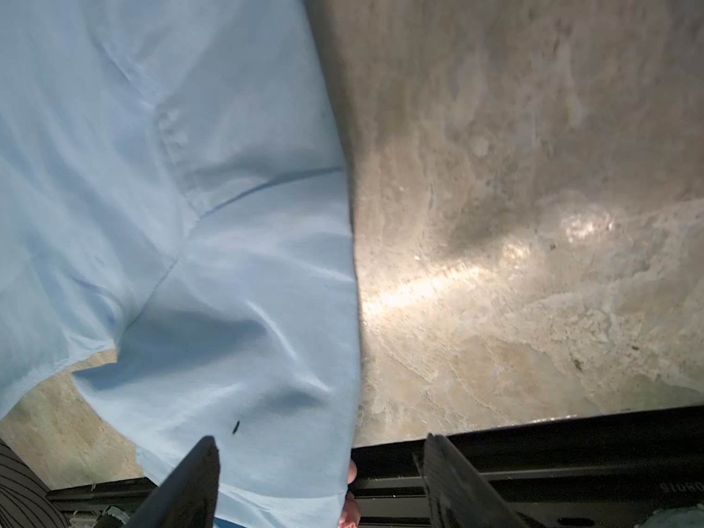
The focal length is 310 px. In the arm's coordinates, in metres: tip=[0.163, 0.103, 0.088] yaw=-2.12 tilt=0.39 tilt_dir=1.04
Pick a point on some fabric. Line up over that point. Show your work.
Fabric: pixel (105, 184)
Spot straight below the gripper: (377, 305)
Error right in the picture: about -0.168 m
Error up in the picture: about 0.047 m
Picture right, in the arm's axes = (cos(yaw), sin(yaw)) = (cos(-2.12), sin(-2.12)) = (-0.522, -0.853)
Picture up, in the arm's axes = (-sin(yaw), cos(yaw)) = (0.853, -0.522)
Move = error right * picture right + error up * picture up = -0.168 * (-0.522, -0.853) + 0.047 * (0.853, -0.522) = (0.128, 0.119) m
Target = tip + move = (0.163, 0.103) + (0.128, 0.119) = (0.291, 0.222) m
Distance to move = sqrt(0.128^2 + 0.119^2) = 0.175 m
Lined up to begin with (within 0.02 m)? 0.175 >= 0.02, so no
